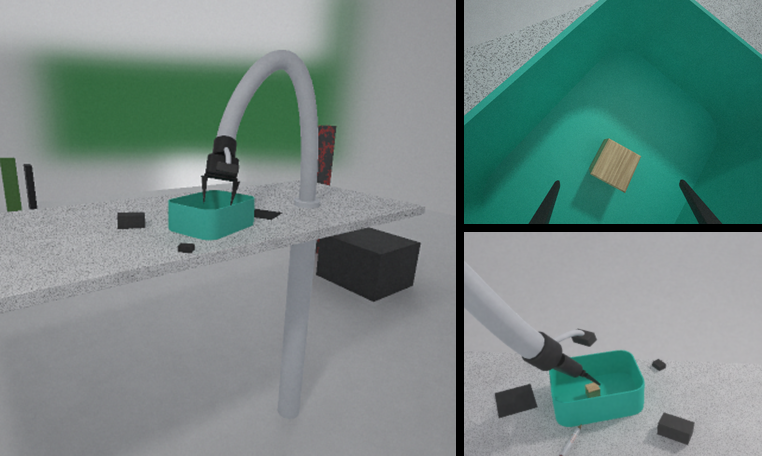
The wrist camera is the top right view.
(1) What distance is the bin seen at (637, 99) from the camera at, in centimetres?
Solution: 16.1 cm.
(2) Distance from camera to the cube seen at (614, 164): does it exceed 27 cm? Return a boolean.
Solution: False
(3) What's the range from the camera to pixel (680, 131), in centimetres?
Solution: 16.4 cm.
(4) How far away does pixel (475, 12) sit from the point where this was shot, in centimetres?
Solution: 103.0 cm.
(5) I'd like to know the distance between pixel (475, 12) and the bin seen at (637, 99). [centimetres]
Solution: 151.9 cm.
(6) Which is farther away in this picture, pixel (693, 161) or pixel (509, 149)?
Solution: Pixel (693, 161).
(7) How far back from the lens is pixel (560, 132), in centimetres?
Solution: 13.8 cm.
